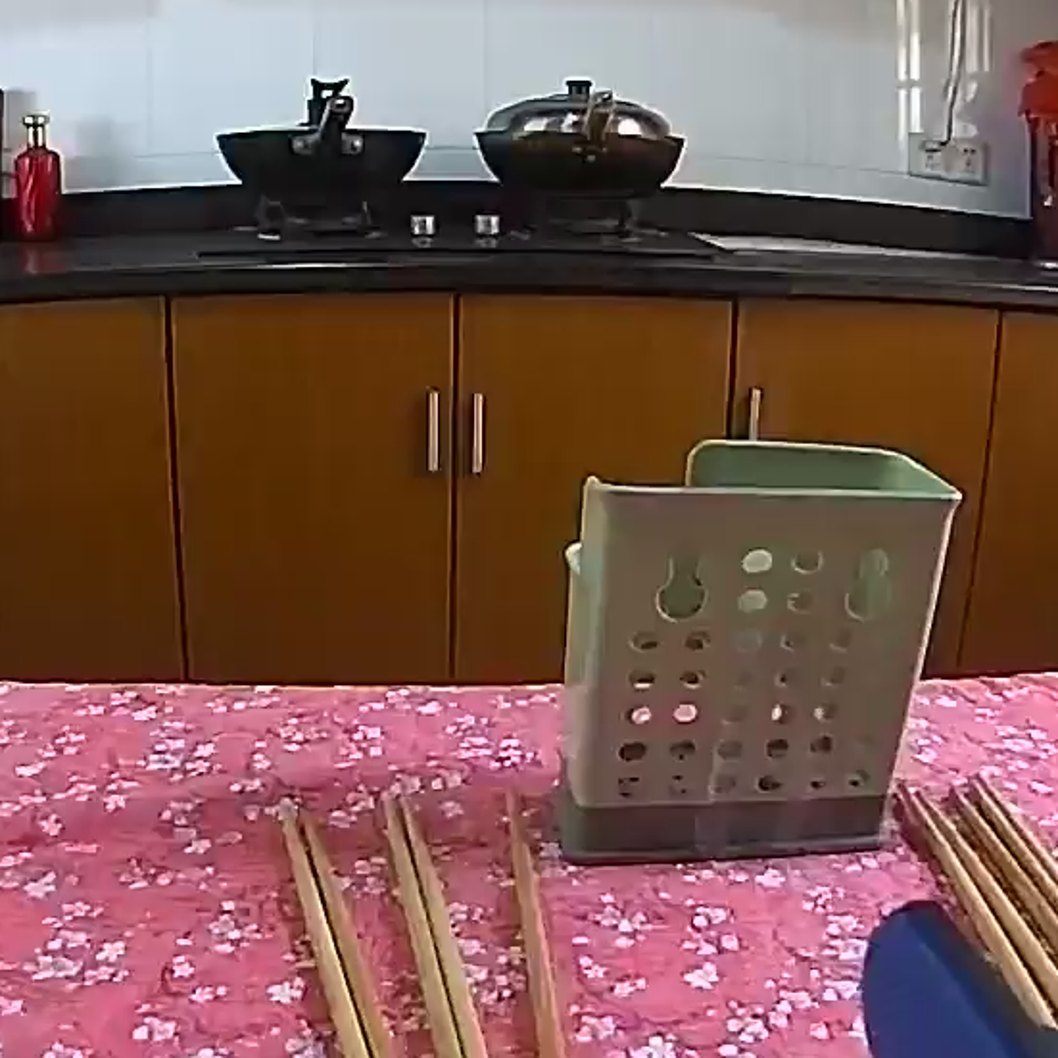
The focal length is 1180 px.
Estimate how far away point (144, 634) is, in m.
1.635
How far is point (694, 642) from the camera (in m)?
0.388
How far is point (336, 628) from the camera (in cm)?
163.5
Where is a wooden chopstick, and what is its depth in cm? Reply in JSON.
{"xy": [532, 914], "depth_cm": 37.6}
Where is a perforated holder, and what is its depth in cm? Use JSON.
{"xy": [755, 601], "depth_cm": 38.1}
